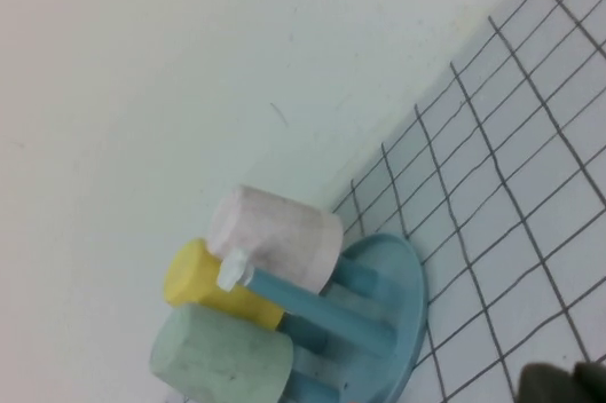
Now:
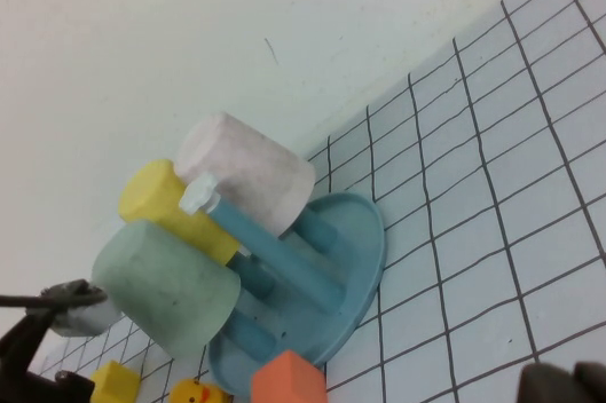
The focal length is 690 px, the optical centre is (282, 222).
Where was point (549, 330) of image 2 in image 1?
[599, 339]
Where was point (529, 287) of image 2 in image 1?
[572, 299]
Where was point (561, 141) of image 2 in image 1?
[573, 145]
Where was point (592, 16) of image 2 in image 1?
[579, 15]
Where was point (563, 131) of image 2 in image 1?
[572, 135]
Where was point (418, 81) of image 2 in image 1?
[426, 111]
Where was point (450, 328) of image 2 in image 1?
[504, 353]
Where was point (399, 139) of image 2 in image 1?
[418, 170]
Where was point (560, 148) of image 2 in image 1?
[573, 152]
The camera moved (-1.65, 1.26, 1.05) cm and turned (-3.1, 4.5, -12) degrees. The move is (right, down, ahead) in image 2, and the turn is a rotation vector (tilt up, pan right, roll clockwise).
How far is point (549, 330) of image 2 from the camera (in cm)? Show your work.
In image 1: (599, 339)
Lens distortion: small
Without the rotation = (599, 339) rotated by (3.1, -4.5, 12) degrees = (507, 353)
Shift in x = 507 - 549 = -42 px
Pixels from centre = 507 - 282 = 225 px
Depth = (focal length × move right - pixels from centre × move ahead) / shift = (690 × (-1.65) - 225 × 1.05) / (-42) = (-1138.5 - 236.25) / (-42) = -1374.75 / (-42) = 32.7 cm
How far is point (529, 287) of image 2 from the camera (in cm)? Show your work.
In image 1: (572, 299)
Lens distortion: small
Without the rotation = (572, 299) rotated by (3.1, -4.5, 12) degrees = (491, 311)
Shift in x = 491 - 529 = -38 px
Pixels from centre = 491 - 282 = 209 px
Depth = (focal length × move right - pixels from centre × move ahead) / shift = (690 × (-1.65) - 209 × 1.05) / (-38) = (-1138.5 - 219.45) / (-38) = -1357.95 / (-38) = 35.7 cm
